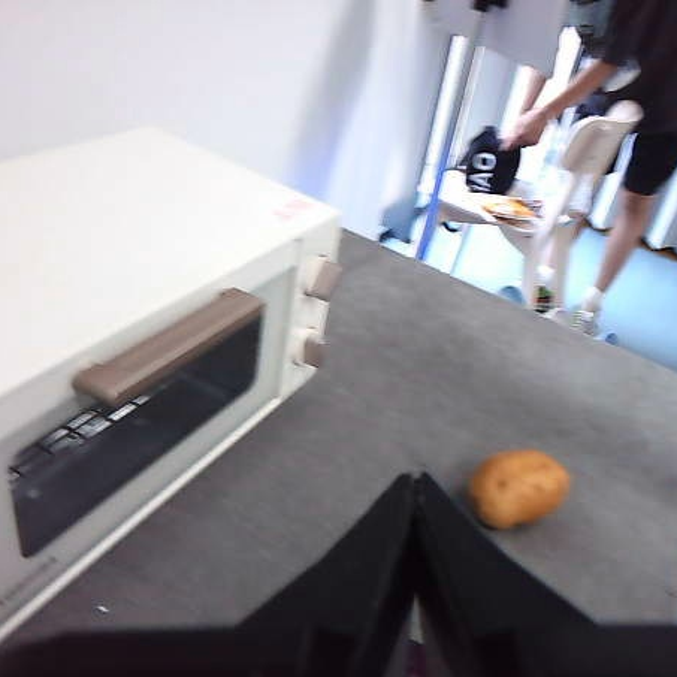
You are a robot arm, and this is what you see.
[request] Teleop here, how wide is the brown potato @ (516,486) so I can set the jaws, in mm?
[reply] That'd be about 62 mm.
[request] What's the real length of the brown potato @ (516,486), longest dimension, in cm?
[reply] Roughly 9.2 cm.
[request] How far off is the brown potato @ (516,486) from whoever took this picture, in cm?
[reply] Roughly 57.3 cm.
